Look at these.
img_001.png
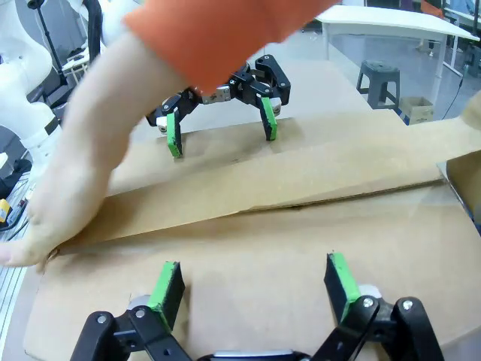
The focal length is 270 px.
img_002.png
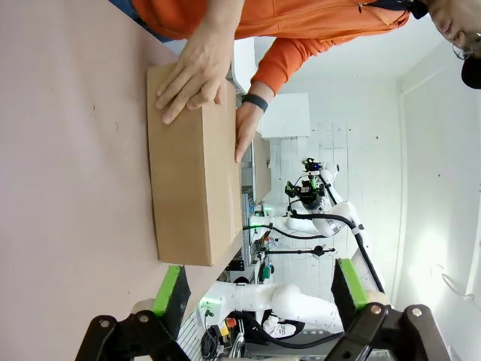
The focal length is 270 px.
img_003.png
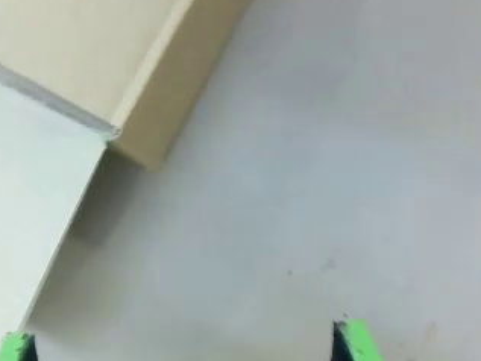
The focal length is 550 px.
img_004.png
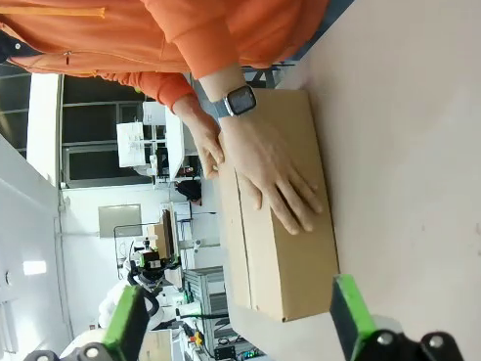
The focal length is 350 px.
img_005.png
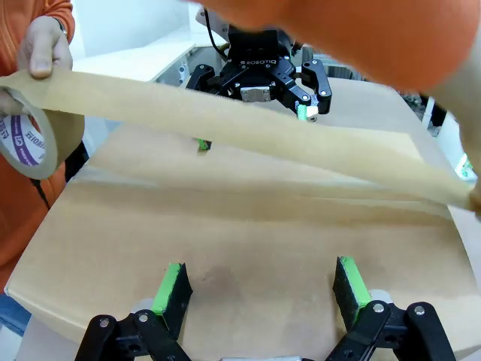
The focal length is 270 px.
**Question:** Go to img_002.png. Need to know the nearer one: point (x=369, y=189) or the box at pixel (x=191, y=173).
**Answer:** box at pixel (x=191, y=173)

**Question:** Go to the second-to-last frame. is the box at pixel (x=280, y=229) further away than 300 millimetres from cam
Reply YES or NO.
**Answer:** YES

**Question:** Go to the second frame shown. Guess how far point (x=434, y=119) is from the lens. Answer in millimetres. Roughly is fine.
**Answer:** 1984

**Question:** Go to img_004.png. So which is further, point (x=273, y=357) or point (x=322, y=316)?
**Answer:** point (x=273, y=357)

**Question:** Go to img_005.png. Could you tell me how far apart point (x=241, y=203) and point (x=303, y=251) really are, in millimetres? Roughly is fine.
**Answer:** 62

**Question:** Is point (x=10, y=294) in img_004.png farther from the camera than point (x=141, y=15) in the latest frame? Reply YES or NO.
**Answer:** YES

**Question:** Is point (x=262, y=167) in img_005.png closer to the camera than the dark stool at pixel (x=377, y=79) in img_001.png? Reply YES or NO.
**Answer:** YES

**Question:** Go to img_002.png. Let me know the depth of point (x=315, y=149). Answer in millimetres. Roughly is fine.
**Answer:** 3049

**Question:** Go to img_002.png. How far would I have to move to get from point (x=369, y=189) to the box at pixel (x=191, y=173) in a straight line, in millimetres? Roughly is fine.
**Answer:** 2927

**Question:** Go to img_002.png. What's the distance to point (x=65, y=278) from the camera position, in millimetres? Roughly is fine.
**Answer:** 250

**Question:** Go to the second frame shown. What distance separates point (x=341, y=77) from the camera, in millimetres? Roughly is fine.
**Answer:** 2833

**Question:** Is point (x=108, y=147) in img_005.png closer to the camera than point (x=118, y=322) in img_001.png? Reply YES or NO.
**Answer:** NO

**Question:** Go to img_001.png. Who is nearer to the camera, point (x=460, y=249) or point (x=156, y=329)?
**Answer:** point (x=156, y=329)

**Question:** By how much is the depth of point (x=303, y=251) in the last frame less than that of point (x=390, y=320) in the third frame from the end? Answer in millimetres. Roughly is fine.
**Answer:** 154

